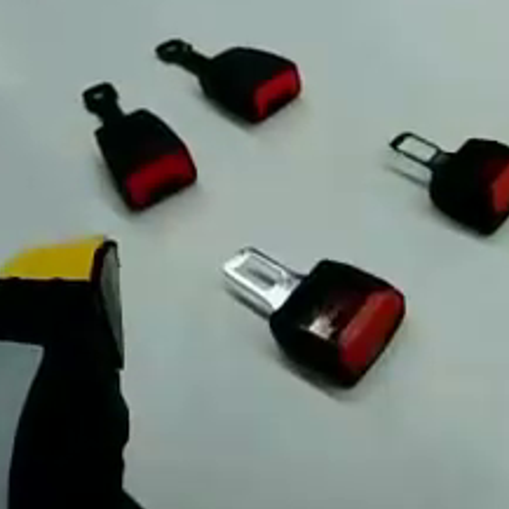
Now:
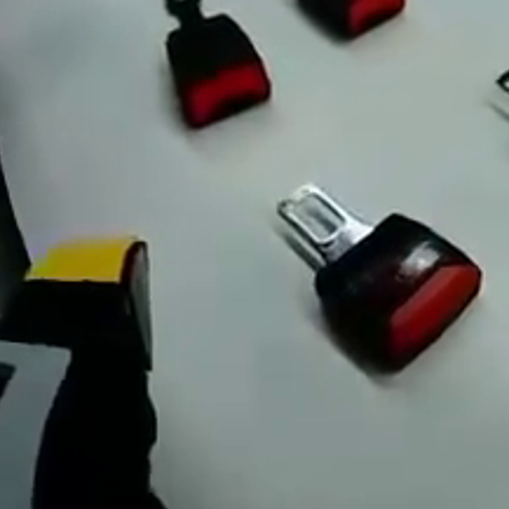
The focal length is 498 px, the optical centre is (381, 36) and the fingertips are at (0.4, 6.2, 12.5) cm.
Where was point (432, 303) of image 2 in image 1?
[369, 327]
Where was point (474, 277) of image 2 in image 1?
[399, 302]
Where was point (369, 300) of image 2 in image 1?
[316, 331]
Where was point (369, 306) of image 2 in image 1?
[317, 336]
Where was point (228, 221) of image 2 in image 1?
[180, 286]
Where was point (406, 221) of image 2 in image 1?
[335, 264]
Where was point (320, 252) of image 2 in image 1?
[266, 302]
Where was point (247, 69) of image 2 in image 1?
[173, 155]
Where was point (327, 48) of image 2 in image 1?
[237, 132]
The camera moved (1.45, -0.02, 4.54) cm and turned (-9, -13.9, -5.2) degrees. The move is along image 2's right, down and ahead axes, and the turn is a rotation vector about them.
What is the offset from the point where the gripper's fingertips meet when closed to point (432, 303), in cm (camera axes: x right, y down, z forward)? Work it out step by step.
In image 1: (369, 327)
Lens distortion: too large to triangulate
Depth by eye ≈ 15.9 cm
Right of the camera ≈ 1.8 cm
Down from the camera ≈ 9.6 cm
Offset = (right, down, depth) − fingertips = (1.8, 9.6, 15.9) − (0.4, 6.2, 12.5) = (1.4, 3.4, 3.4) cm
Would the fingertips close on that exact spot? no
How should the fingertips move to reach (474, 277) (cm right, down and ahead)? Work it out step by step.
In image 1: (399, 302)
Lens distortion: too large to triangulate
Depth by eye ≈ 17.1 cm
Right of the camera ≈ 3.5 cm
Down from the camera ≈ 9.2 cm
Offset = (right, down, depth) − fingertips = (3.5, 9.2, 17.1) − (0.4, 6.2, 12.5) = (3.1, 3.0, 4.6) cm
Would the fingertips close on that exact spot? no
